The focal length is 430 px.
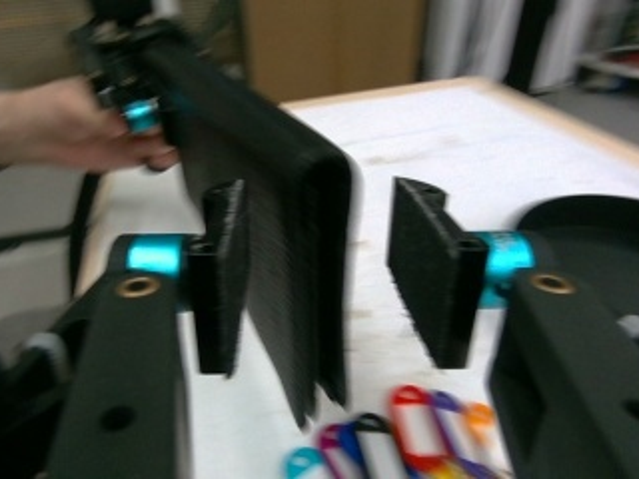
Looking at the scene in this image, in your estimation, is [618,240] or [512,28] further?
[512,28]

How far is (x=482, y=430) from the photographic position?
0.216 meters

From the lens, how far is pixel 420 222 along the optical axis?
0.312 feet

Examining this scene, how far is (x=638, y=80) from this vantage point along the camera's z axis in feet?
8.156

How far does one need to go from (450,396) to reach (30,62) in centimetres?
239.2

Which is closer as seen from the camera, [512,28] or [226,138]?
[226,138]

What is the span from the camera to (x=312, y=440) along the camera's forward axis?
21.7 cm

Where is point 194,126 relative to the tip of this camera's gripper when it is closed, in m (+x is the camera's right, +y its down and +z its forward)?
(-0.053, -0.056, 0.066)

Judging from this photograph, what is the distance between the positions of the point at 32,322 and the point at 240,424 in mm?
251

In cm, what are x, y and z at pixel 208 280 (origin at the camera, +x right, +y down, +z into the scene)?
(-2.1, 0.8, 8.0)

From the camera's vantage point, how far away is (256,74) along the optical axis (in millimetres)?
1605

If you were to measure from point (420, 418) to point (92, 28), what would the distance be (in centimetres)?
29.7

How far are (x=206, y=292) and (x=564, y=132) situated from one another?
55.0cm

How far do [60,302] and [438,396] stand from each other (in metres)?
1.335

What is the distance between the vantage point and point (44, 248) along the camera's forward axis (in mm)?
1460

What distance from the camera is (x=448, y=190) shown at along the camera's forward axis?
41.3 cm

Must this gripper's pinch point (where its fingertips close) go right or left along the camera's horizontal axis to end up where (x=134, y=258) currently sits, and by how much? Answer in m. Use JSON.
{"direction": "left", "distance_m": 0.036}

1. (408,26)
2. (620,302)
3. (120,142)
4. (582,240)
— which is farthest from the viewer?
(408,26)

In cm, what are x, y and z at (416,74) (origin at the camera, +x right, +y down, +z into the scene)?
(40.9, -70.5, 188.7)

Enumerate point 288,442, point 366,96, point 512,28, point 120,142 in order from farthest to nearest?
point 512,28 > point 366,96 > point 120,142 > point 288,442

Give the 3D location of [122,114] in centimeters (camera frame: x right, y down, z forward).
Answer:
(-10.7, -6.8, 22.8)

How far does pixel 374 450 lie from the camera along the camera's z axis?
205mm

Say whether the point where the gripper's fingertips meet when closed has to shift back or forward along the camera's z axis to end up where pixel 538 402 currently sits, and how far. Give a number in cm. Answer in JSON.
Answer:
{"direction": "back", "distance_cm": 3.9}

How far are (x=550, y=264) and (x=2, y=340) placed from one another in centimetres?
40.9

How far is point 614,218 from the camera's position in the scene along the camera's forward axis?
1.123ft

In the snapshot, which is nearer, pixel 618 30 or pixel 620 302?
pixel 620 302

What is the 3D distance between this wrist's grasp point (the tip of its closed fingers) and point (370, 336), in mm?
170
